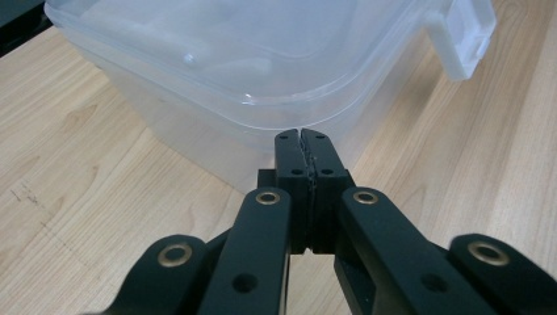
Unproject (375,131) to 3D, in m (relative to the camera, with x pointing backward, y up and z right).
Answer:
(-0.226, 0.021, 0.077)

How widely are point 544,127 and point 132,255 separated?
31.1 centimetres

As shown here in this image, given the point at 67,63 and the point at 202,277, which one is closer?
the point at 202,277

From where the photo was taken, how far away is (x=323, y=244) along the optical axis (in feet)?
0.30

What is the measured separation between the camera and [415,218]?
0.19 metres

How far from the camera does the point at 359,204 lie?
7.5cm

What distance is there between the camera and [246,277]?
53mm

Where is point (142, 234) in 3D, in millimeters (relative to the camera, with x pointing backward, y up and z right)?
(-199, -54, -95)

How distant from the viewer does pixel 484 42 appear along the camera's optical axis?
192mm

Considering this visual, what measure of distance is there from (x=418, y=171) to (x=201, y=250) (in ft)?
0.60

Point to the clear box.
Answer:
[217,72]

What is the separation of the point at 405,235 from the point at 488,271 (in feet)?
0.05

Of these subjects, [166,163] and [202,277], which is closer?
[202,277]

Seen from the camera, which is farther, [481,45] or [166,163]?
[166,163]

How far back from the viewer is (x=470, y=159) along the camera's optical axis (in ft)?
0.67

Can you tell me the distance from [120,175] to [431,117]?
255mm

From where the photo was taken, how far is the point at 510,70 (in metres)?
0.25

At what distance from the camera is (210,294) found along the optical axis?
49mm
